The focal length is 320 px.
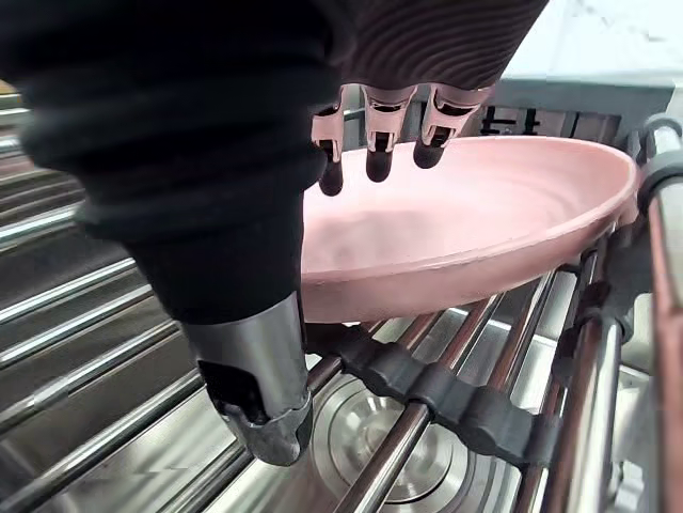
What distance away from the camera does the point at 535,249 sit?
0.300 ft

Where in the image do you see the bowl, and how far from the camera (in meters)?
[480,213], 0.206 meters

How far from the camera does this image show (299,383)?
0.07 metres

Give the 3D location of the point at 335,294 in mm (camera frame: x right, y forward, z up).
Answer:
(1, 97, -8)

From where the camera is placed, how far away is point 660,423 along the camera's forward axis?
1.84 inches

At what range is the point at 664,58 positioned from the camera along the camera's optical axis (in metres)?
0.28

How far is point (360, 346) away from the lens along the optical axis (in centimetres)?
13.0

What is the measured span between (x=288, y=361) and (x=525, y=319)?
158 millimetres

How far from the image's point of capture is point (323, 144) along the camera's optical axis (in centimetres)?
14.8

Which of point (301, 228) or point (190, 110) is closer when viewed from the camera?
point (190, 110)

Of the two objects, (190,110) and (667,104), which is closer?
(190,110)

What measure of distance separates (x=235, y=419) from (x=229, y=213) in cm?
4.8

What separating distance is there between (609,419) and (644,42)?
1.274 feet

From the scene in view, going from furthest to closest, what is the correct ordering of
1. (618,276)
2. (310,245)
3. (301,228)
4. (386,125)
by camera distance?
(310,245), (386,125), (618,276), (301,228)

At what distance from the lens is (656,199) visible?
0.09 m

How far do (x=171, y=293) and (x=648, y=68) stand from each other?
16.98 inches

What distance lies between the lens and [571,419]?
0.228ft

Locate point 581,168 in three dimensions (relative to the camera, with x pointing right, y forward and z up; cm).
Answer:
(13.0, 17.0, 5.2)
